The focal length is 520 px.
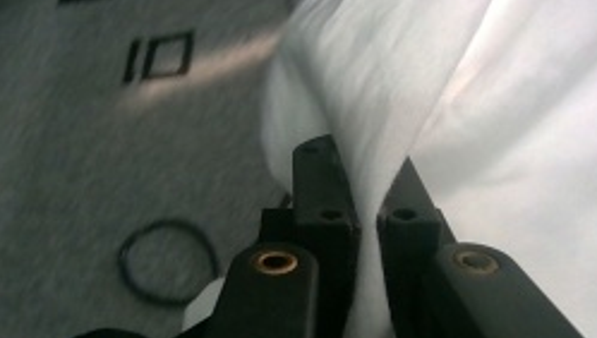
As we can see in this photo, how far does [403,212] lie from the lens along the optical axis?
8.7 cm

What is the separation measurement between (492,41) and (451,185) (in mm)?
62

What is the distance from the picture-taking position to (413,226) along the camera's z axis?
0.082m

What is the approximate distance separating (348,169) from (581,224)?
0.418ft

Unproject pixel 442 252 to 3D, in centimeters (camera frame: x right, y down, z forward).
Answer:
(2.2, 1.3, 7.8)

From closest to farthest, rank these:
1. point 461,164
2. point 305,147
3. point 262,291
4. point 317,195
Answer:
1. point 262,291
2. point 317,195
3. point 305,147
4. point 461,164

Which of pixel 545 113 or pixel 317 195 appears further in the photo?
pixel 545 113

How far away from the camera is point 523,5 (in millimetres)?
215

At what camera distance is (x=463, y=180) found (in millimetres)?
197

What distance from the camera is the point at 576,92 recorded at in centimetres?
20.2

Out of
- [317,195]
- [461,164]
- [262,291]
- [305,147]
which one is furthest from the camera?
[461,164]

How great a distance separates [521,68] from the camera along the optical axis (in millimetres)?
205

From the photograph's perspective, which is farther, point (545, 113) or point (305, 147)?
point (545, 113)

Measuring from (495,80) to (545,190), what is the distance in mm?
46

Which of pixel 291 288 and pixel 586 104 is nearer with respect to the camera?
pixel 291 288

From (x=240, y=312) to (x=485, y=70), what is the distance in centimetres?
17.2

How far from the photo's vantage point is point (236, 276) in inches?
2.86

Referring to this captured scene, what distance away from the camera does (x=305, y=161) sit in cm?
10.8

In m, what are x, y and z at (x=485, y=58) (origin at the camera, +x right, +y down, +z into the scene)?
(0.075, -0.044, 0.207)

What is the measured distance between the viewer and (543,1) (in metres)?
0.216

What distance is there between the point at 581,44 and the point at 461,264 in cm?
17.2

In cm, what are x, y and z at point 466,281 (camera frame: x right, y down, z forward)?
(2.3, 1.6, 7.2)
